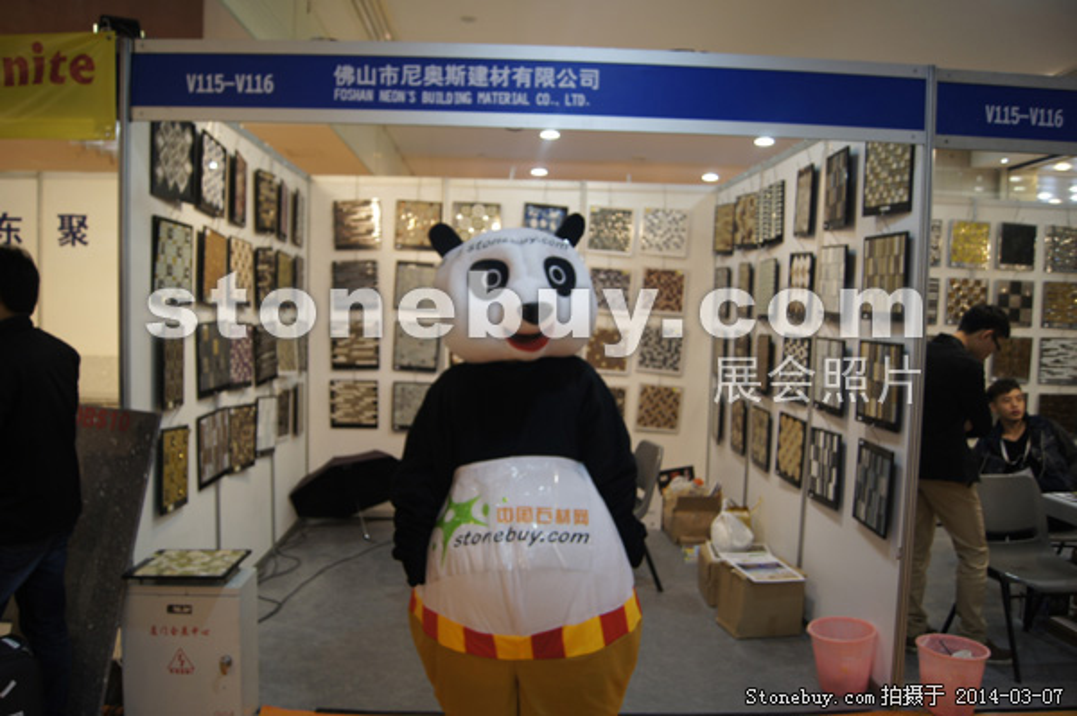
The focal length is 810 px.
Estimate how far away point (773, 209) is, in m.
4.694
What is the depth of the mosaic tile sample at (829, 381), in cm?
387.7
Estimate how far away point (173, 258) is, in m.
3.275
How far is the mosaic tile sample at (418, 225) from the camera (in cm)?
584.1
